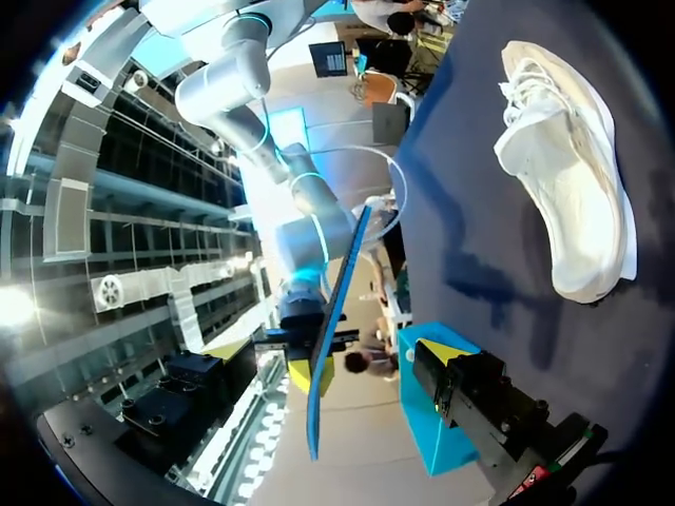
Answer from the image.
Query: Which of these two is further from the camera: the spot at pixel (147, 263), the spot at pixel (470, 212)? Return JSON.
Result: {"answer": "spot at pixel (147, 263)"}
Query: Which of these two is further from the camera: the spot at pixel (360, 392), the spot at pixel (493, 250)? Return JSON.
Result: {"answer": "spot at pixel (360, 392)"}
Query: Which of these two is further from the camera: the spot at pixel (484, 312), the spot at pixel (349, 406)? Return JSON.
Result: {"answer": "spot at pixel (349, 406)"}
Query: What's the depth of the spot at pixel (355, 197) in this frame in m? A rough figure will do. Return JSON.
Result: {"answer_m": 2.1}
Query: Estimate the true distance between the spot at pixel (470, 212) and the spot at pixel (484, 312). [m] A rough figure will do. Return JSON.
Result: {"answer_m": 0.2}
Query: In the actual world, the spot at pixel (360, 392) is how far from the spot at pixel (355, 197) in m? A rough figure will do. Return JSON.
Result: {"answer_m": 2.1}
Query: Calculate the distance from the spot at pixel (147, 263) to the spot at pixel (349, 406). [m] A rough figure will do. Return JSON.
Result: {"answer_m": 5.4}
